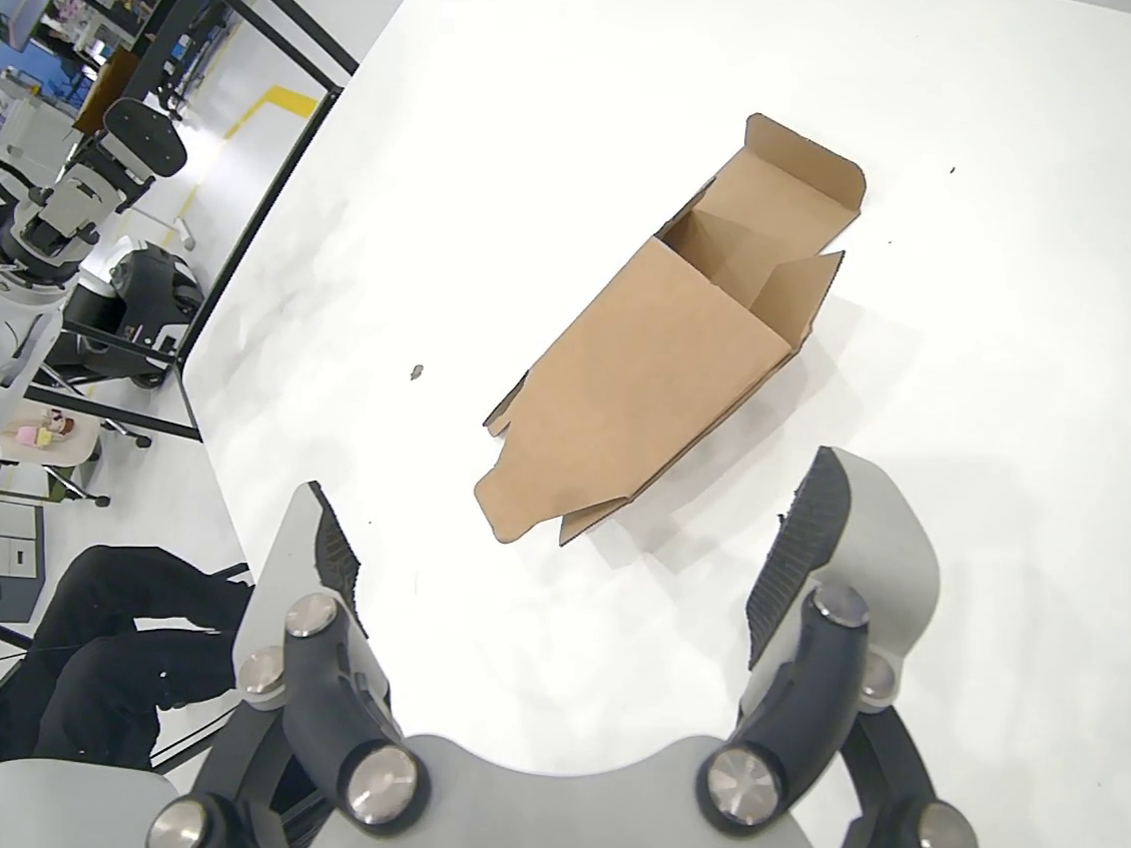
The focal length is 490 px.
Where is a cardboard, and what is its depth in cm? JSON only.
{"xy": [721, 296], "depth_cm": 18.5}
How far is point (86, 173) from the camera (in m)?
0.352
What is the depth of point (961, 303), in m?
0.193
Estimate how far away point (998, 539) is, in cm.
17.1
